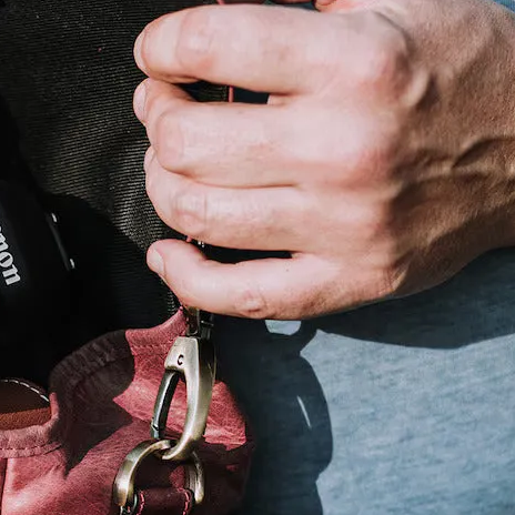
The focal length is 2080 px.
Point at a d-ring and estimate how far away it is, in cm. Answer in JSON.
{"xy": [129, 478], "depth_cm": 59.3}
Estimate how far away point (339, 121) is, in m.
0.559
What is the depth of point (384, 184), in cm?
56.9
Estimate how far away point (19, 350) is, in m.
0.632
